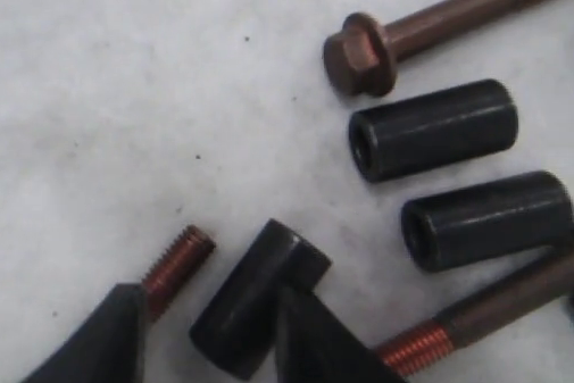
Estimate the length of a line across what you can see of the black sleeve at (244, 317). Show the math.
True span ≈ 3.5 cm
Edge pixels: (213, 362), (302, 237)
Span in the image = √((302 − 213)² + (362 − 237)²) = 153 px
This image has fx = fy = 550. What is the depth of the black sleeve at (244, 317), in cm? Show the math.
Distance from the camera = focal length × true span ÷ span in the image = 550 × 3.5 ÷ 153 = 12.6 cm
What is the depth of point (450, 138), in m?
0.129
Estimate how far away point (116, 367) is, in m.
0.088
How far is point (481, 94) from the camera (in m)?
0.131
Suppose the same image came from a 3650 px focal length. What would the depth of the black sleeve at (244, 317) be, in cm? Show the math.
Distance from the camera = focal length × true span ÷ span in the image = 3650 × 3.5 ÷ 153 = 83.5 cm
